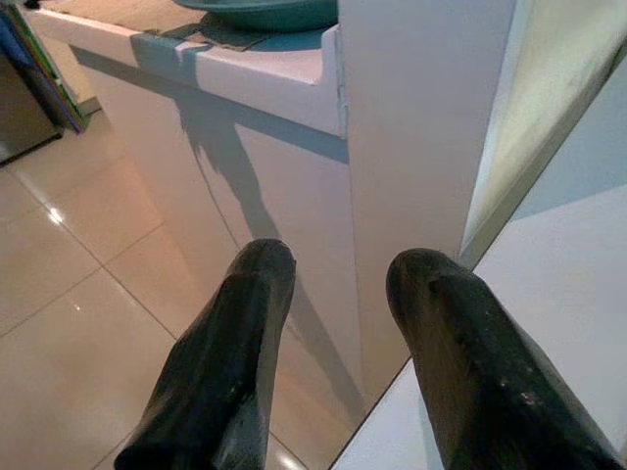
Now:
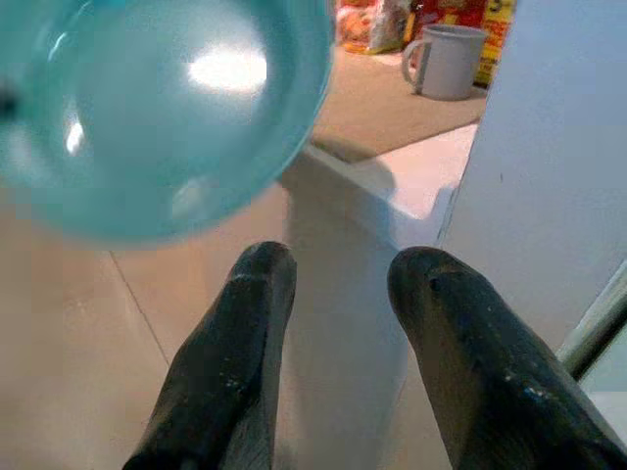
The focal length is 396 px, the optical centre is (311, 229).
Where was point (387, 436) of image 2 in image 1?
[359, 324]
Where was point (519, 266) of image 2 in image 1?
[412, 91]
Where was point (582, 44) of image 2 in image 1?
out of view
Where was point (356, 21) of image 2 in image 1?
out of view
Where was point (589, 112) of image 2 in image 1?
out of view
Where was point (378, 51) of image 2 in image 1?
out of view
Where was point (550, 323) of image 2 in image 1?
[453, 143]
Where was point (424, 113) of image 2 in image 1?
out of view
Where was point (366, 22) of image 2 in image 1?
out of view
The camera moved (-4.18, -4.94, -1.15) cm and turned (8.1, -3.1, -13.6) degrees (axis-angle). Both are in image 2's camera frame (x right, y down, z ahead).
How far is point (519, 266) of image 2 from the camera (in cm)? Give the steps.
Match in image 1: (412, 91)
Lens distortion: small
With the camera's turn undone = (412, 91) rotated by (-8.1, 3.1, 13.6) degrees = (454, 178)
Disparity in y = 178 - 266 = -88 px
Pixels from centre = 178 - 229 = -51 px
Depth = (focal length · move down - pixels from centre · move ahead) / disparity = (396 · (-4.94) - (-51) · (-1.15)) / (-88) = (-1956.24 - 58.65) / (-88) = -2014.89 / (-88) = 22.9 cm
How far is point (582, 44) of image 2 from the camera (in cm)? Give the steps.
Match in image 1: out of view, so can't triangulate
Estimated depth ≈ 16.4 cm
